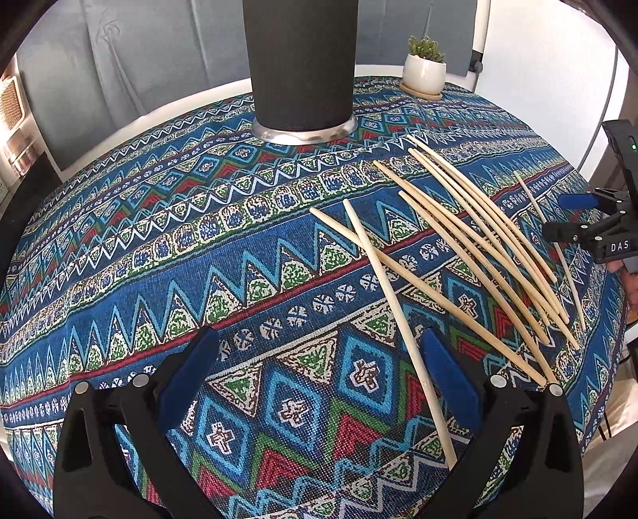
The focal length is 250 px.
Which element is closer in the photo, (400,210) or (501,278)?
(501,278)

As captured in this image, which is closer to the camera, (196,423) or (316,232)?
(196,423)

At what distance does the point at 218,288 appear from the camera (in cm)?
13.0

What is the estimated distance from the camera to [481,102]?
15.26 inches

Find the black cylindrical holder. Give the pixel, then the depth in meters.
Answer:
[303,60], 0.154 meters

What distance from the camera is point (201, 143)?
0.226 meters

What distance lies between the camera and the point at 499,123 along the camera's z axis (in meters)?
0.315

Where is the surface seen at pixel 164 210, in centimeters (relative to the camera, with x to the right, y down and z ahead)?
(-12.3, -4.0, 16.8)

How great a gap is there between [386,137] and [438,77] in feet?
0.786

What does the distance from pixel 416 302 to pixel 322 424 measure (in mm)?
79

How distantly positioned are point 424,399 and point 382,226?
0.349ft

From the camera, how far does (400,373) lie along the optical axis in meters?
0.103

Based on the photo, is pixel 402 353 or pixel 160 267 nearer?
pixel 402 353

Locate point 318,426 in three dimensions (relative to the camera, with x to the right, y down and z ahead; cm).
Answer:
(0.0, 7.4, 9.1)

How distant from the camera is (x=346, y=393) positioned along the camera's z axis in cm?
10.0

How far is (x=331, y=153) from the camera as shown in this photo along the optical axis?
20.4cm

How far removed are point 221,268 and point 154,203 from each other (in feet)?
0.347

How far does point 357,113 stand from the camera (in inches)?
10.38

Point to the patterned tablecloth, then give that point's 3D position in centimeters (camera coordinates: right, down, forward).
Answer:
[159, 260], at (-10.7, 0.0, 14.1)
